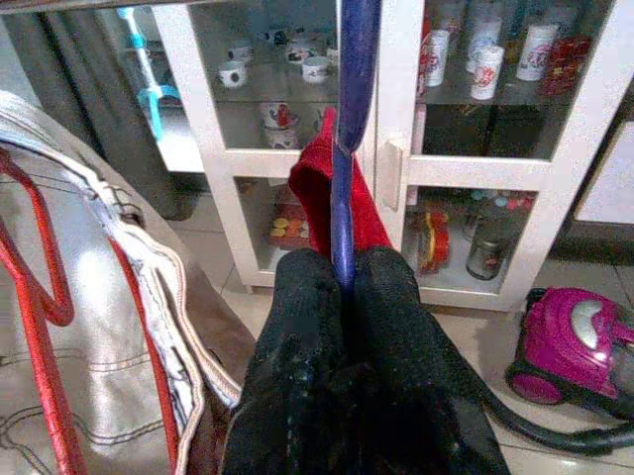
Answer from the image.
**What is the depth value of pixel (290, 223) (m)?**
The depth is 1.055 m.

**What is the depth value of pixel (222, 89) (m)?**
The depth is 0.736 m.

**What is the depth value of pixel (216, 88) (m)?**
The depth is 0.725 m.

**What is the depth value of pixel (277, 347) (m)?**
The depth is 0.063 m.

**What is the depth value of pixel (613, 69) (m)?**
The depth is 0.541 m.

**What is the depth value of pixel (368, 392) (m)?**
The depth is 0.061 m.

